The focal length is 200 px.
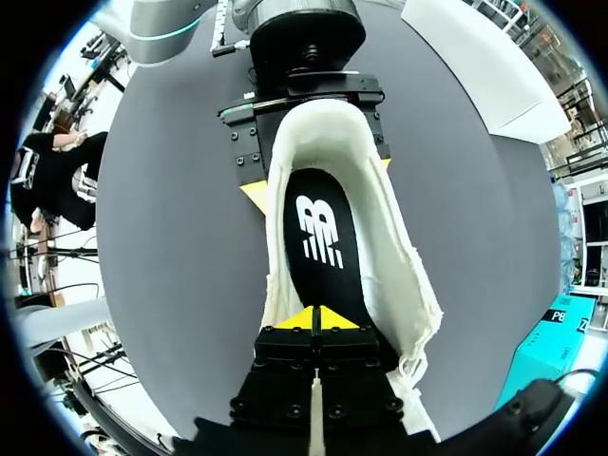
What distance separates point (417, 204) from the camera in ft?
0.634

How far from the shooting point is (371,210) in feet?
0.379

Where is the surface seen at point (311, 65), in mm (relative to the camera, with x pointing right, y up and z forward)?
(-5, 121, 105)

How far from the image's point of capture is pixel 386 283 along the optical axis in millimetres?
121

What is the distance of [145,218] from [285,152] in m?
0.219

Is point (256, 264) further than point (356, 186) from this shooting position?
Yes

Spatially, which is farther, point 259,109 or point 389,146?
point 389,146

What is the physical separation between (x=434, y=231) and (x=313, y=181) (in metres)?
0.144

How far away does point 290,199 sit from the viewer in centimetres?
14.0

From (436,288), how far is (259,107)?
24.5 centimetres

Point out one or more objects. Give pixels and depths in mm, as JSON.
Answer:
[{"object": "black insole", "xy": [319, 233], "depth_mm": 148}]

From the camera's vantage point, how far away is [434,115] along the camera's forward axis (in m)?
0.203

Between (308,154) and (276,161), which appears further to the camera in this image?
(308,154)

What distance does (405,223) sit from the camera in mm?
191

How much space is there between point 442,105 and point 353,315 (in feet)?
0.988

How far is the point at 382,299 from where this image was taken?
0.430 ft

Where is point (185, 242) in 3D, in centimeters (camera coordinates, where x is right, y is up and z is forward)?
(-14.3, -1.0, 18.2)

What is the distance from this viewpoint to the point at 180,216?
0.184 m
